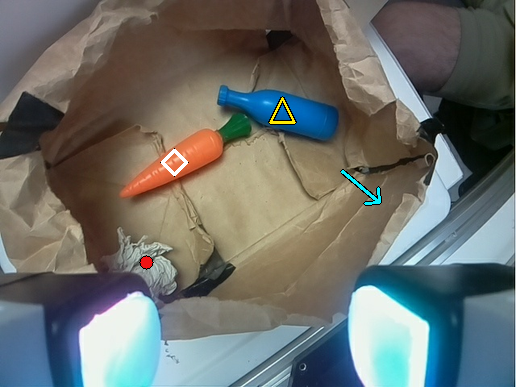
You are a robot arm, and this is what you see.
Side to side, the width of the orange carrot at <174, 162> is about 26 mm.
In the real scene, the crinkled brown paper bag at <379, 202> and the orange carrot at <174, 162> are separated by 158 mm, point to point.
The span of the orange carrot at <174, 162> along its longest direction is 122 mm.
